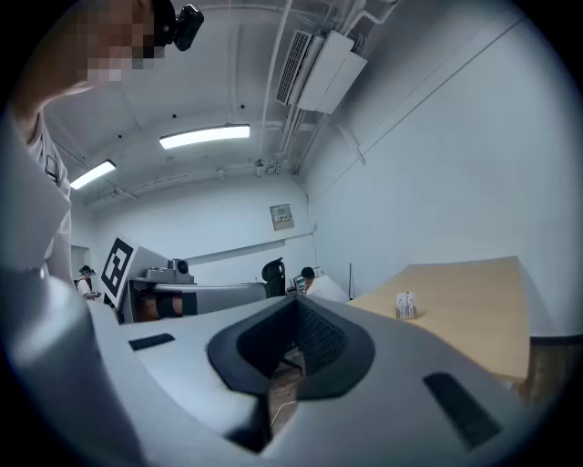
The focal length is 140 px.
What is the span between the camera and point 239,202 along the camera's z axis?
2686mm

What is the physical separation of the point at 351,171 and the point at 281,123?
1.314m

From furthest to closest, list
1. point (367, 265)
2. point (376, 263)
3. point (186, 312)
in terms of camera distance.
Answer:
point (367, 265)
point (376, 263)
point (186, 312)

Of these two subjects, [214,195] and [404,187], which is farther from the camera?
[214,195]

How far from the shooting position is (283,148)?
7.473 feet

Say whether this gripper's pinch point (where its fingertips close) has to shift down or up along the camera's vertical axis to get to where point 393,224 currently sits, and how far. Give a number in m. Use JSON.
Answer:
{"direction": "up", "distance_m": 0.131}

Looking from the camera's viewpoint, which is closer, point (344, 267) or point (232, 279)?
point (344, 267)

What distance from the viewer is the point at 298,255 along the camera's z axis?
2.892m

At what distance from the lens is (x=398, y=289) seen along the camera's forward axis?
0.778 meters

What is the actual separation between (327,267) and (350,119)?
2.616 m

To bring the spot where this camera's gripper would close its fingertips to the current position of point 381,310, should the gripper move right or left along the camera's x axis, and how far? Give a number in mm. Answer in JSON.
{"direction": "right", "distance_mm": 496}

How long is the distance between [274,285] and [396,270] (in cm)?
134.8

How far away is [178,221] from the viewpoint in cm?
232.3

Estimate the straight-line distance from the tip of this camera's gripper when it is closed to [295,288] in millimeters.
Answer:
2670

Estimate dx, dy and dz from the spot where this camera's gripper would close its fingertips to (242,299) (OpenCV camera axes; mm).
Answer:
(-39, 8, 7)

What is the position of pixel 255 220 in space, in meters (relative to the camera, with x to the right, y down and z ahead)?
(-0.781, -0.239, 2.731)

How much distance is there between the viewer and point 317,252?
309.2cm

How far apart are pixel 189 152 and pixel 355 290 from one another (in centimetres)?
376.1

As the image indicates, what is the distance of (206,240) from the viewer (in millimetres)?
2443

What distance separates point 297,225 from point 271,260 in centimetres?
91.7

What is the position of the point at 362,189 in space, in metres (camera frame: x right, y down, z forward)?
(0.858, -0.540, 1.594)

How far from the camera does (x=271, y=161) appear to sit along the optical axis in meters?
2.567

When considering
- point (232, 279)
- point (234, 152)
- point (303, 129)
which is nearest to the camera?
point (303, 129)

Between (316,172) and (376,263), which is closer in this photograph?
(376,263)

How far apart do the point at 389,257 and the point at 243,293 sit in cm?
174.4

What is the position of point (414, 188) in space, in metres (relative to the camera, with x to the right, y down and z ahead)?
(1.093, -0.398, 0.991)

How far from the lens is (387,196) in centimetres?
128.7
